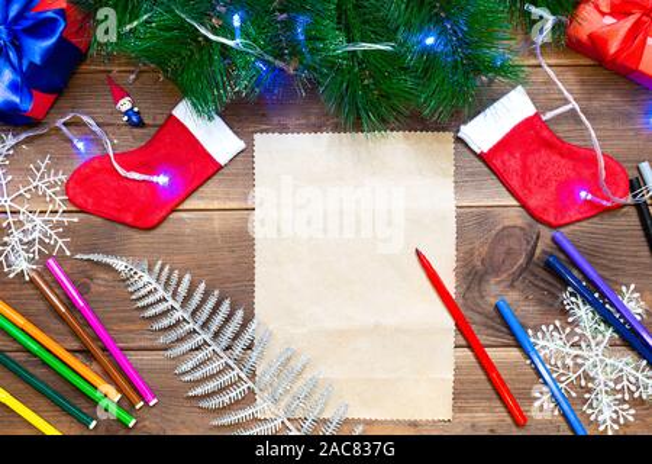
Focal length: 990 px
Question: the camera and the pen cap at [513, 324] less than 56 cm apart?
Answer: Nope.

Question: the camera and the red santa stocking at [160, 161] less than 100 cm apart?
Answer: Yep.

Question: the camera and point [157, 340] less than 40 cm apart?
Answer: Nope.

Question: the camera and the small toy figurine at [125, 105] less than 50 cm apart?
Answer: Nope.

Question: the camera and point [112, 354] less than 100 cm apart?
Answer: Yep.

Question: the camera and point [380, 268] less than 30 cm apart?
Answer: Nope.

